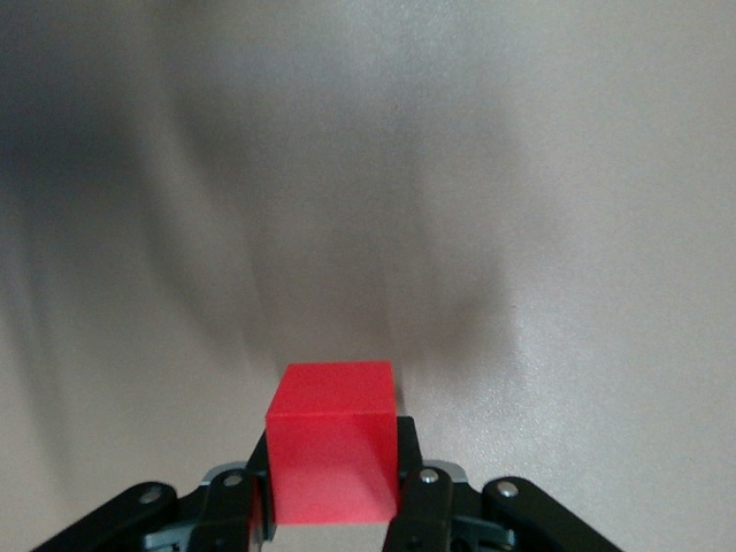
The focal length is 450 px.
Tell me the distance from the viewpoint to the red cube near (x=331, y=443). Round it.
About 12 cm from the camera.
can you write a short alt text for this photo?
a black gripper holds a red cube above a plain, pale surface.
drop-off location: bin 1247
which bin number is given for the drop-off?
bin 1247
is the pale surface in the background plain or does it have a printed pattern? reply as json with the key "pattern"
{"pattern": "plain"}
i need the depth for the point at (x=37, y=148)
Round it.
Maybe 19 cm.
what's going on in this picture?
a black two-fingered gripper is holding a red block over a light greyish surface with soft shadows on it.
